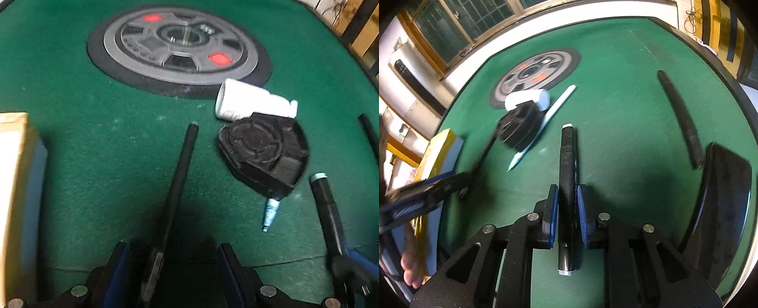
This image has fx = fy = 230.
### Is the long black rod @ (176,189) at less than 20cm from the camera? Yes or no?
yes

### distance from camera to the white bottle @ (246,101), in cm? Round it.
The photo places the white bottle @ (246,101) at a depth of 17cm.

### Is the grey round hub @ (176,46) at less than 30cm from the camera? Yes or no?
yes

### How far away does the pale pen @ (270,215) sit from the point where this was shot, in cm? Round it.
The pale pen @ (270,215) sits 15cm from the camera.

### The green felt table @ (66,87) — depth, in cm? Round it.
The depth at the green felt table @ (66,87) is 18cm.

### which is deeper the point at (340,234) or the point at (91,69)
Ranking the point at (340,234) and the point at (91,69) by depth, the farther comes out as the point at (91,69).

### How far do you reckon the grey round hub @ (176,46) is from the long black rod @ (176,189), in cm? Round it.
distance from the grey round hub @ (176,46) to the long black rod @ (176,189) is roughly 17cm

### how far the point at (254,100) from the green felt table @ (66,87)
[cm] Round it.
The distance of the point at (254,100) from the green felt table @ (66,87) is about 17cm.

